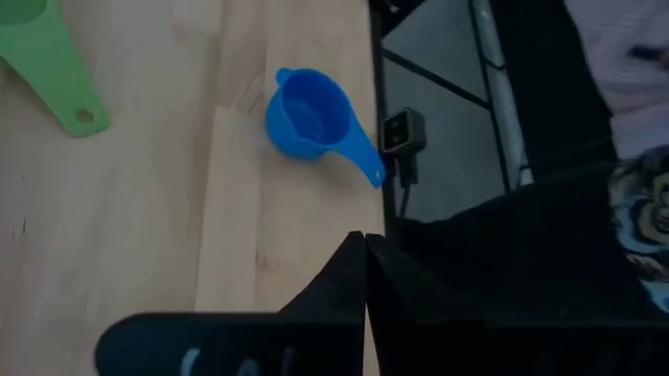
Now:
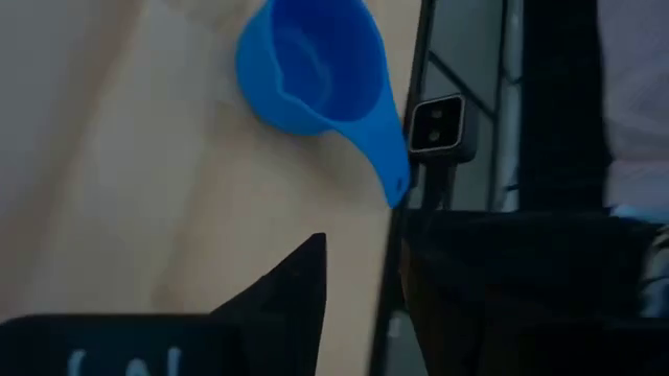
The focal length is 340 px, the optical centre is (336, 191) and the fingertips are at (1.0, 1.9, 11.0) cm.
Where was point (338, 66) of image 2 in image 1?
[323, 112]
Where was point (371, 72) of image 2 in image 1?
[342, 111]
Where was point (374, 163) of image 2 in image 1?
[358, 164]
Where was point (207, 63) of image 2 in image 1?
[251, 131]
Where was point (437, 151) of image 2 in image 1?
[402, 148]
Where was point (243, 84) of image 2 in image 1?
[274, 138]
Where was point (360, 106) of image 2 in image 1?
[340, 132]
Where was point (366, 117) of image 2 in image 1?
[346, 137]
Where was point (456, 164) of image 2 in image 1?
[416, 152]
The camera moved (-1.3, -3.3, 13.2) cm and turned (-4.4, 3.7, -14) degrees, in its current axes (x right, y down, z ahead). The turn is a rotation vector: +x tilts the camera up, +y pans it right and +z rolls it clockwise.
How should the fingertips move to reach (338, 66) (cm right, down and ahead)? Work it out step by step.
Same point in image 1: (323, 112)
Lens distortion: small
With the camera's turn undone = (323, 112) rotated by (4.4, -3.7, 14) degrees = (324, 80)
Shift in x = 324 - 338 = -14 px
Pixels from centre = 324 - 336 = -12 px
Depth = (focal length * move right - pixels from centre * move ahead) / shift = (340 * (-1.3) - (-12) * 13.2) / (-14) = (-442 - (-158.4)) / (-14) = -283.6 / (-14) = 20.3 cm
Right of the camera = (x - centre x) * depth / focal length = (338 - 336) * 20.3 / 340 = 0.1 cm
Down from the camera = (y - centre y) * depth / focal length = (66 - 191) * 20.3 / 340 = -7.5 cm
Offset = (right, down, depth) - fingertips = (0.1, -7.5, 20.3) - (1.0, 1.9, 11.0) = (-0.9, -9.4, 9.3) cm
Between the fingers? no
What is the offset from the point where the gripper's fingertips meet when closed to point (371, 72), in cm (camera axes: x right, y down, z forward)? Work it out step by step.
Same point in image 1: (342, 111)
Lens distortion: small
With the camera's turn undone = (342, 111) rotated by (4.4, -3.7, 14) degrees = (343, 84)
Shift in x = 343 - 371 = -28 px
Pixels from centre = 343 - 336 = 7 px
Depth = (focal length * move right - pixels from centre * move ahead) / shift = (340 * (-1.3) - 7 * 13.2) / (-28) = (-442 - 92.4) / (-28) = -534.4 / (-28) = 19.1 cm
Right of the camera = (x - centre x) * depth / focal length = (371 - 336) * 19.1 / 340 = 2.0 cm
Down from the camera = (y - centre y) * depth / focal length = (72 - 191) * 19.1 / 340 = -6.7 cm
Offset = (right, down, depth) - fingertips = (2.0, -6.7, 19.1) - (1.0, 1.9, 11.0) = (1.0, -8.6, 8.1) cm
Between the fingers? no
